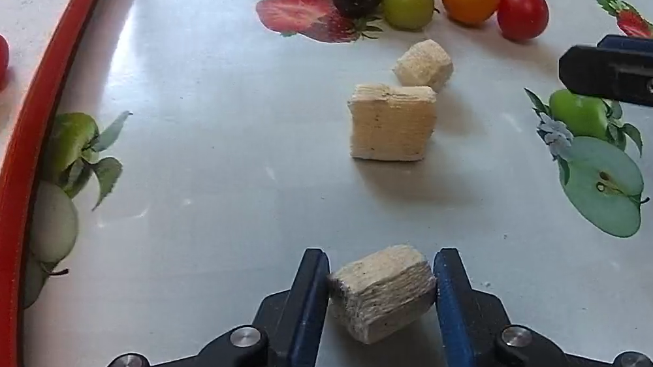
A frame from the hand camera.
Suppose someone insists the pale crumbly block located at (383, 293) is not closer to the camera than the red tomato located at (522, 12). Are they wrong or right?
(A) right
(B) wrong
-> (B) wrong
Suppose a detector swapped the horizontal pixel positions of the red tomato located at (522, 12) and the pale crumbly block located at (383, 293), with x growing rightward. Would the x-value it gives the pale crumbly block located at (383, 293) be too large or too small?
(A) too small
(B) too large
-> (B) too large
If the red tomato located at (522, 12) were pushed straight away from the pale crumbly block located at (383, 293), which way would it move from the camera's view, left or right?
(A) left
(B) right
-> (B) right
If the photo is trimmed a little at a time from the bottom, which of the green fruit located at (407, 5) or the pale crumbly block located at (383, 293) gets cut off first?
(A) the pale crumbly block
(B) the green fruit
-> (A) the pale crumbly block
If the red tomato located at (522, 12) and the pale crumbly block located at (383, 293) swapped places, would the red tomato located at (522, 12) look bigger to the camera afterward?
(A) yes
(B) no
-> (A) yes
